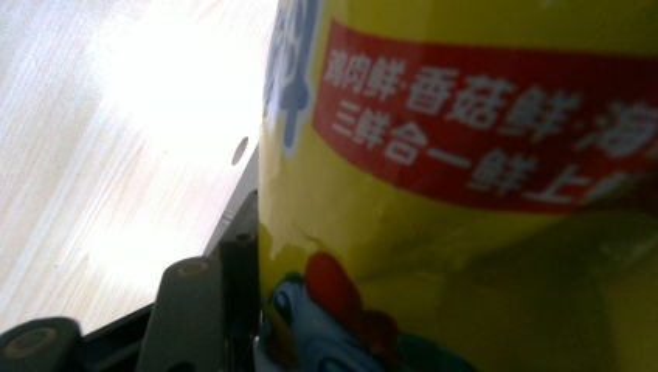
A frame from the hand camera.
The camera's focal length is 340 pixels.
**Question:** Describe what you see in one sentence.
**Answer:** A yellow package with white Chinese characters on a red band fills the right side of the view, close to black gripper parts, with a pale wood-grain surface behind.

**Question:** What is the depth value of the bag @ <466, 194> in m?
**Answer:** 0.05 meters

**Question:** Need depth of point <349, 296> from the camera. Answer in m.
**Answer:** 0.06 meters

**Question:** Give me the range from the camera to point <463, 171>. Answer in m.
**Answer:** 0.05 meters

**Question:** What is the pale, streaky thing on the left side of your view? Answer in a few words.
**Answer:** A light wood-grain surface

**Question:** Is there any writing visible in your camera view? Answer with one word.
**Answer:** Yes

